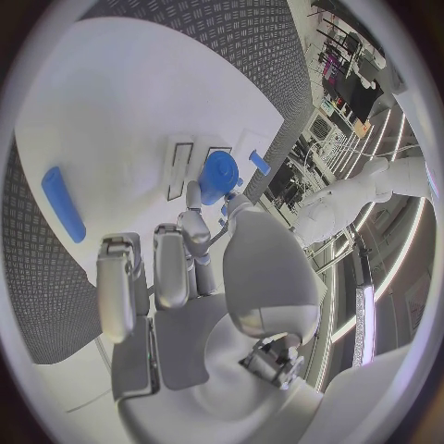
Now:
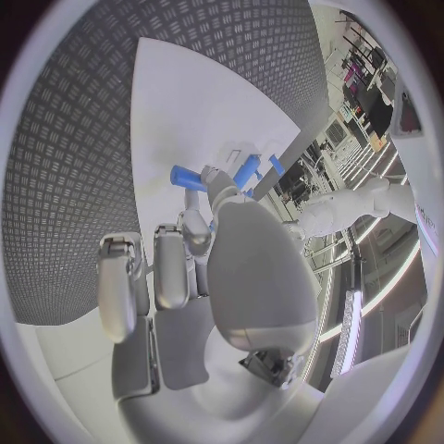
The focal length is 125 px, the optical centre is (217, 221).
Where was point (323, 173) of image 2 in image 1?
[314, 168]
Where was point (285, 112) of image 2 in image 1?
[259, 90]
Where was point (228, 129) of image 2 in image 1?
[166, 115]
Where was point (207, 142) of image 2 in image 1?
[134, 141]
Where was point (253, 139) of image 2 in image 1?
[218, 128]
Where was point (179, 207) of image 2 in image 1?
hidden
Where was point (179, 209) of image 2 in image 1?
hidden
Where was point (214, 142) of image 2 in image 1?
[146, 139]
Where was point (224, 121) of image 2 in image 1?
[152, 102]
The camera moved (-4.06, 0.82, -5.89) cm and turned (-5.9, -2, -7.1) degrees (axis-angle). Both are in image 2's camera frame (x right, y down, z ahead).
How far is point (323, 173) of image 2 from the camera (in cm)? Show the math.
In image 1: (314, 168)
Lens distortion: too large to triangulate
Estimated depth ≈ 59.5 cm
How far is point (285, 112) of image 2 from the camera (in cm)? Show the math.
In image 1: (259, 90)
Lens distortion: too large to triangulate
Estimated depth ≈ 16.9 cm
